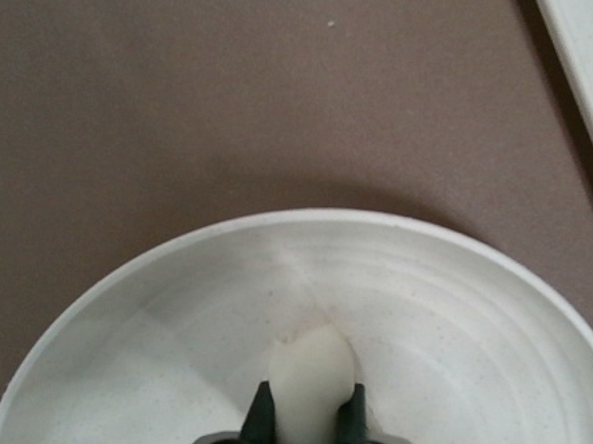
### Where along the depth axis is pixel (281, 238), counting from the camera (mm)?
149

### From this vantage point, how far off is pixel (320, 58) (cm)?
15.1

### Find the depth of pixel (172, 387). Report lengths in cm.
16.6

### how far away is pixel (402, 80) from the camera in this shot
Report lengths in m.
0.151

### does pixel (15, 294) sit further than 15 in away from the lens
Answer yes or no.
no

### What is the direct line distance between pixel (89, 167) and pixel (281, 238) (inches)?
2.4

